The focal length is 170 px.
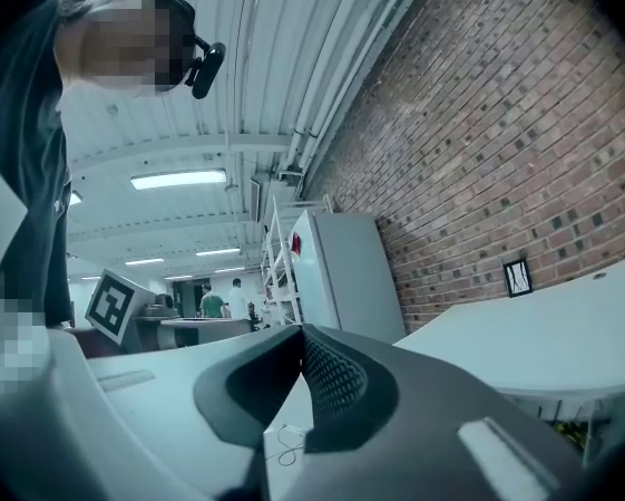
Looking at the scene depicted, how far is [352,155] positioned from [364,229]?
0.780 metres

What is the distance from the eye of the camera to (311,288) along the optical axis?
1.096 meters

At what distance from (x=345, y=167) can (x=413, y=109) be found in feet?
2.750

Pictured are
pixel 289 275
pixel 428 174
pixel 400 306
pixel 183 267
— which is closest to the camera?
pixel 428 174

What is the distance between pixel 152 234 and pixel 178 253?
2.647ft

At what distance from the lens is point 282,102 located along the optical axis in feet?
4.670

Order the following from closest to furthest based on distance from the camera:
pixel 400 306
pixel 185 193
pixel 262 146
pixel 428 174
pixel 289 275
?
pixel 428 174 → pixel 400 306 → pixel 289 275 → pixel 262 146 → pixel 185 193

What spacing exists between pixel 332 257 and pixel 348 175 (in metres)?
0.971

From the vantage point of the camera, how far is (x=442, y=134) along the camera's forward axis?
0.679 metres

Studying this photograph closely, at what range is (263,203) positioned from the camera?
108.72 inches

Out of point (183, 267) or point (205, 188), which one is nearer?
point (205, 188)

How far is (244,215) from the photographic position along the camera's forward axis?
3.264 metres

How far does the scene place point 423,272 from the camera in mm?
967

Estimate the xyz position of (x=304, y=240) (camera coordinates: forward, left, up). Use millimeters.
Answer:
(1103, 51, 66)

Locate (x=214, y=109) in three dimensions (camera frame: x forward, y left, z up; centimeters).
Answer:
(127.4, 101.8, 147.8)

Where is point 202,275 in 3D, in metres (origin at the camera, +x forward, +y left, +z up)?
(3.642, 2.704, -0.624)

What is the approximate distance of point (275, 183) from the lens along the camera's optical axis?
2249 millimetres

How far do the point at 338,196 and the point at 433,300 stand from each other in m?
1.331

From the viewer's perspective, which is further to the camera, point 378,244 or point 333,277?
point 378,244

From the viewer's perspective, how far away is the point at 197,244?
11.637 ft

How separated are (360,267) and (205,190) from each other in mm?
2672

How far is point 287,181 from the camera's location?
2.252m

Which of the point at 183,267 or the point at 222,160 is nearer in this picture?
the point at 222,160
